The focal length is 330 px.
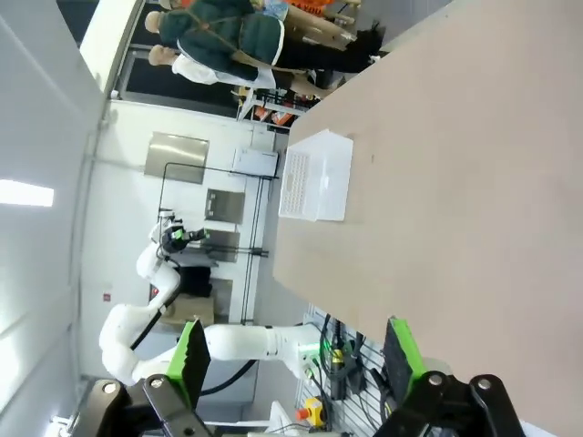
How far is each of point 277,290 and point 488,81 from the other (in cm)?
342.9

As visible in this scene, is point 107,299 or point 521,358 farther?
point 107,299

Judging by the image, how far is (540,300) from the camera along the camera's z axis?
29.5 centimetres

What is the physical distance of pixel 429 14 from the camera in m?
1.63

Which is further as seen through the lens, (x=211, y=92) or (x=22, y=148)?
(x=211, y=92)

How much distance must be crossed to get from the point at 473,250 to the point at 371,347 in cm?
50.6

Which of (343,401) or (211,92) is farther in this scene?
(211,92)

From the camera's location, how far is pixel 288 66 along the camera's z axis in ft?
6.38

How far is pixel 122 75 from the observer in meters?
3.61

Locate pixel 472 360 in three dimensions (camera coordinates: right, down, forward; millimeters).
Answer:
(238, 172, 373)

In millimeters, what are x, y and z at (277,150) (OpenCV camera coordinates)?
(-204, -1050, 4277)

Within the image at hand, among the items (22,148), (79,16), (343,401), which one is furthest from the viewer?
(79,16)

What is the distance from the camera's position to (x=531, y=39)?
30.4 cm

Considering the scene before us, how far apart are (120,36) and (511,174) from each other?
14.525 feet

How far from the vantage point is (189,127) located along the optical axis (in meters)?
3.96

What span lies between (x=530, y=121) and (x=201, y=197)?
4.02 metres

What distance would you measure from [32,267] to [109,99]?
238.0 cm

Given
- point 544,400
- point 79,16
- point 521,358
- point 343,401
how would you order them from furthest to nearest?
point 79,16, point 343,401, point 521,358, point 544,400

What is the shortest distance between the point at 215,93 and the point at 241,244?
2.03m

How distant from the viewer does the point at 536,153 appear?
12.40 inches

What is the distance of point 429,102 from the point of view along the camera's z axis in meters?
0.51

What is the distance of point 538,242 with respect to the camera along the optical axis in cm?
30.8

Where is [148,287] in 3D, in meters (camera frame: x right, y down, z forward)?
(-1.846, 0.723, 3.916)
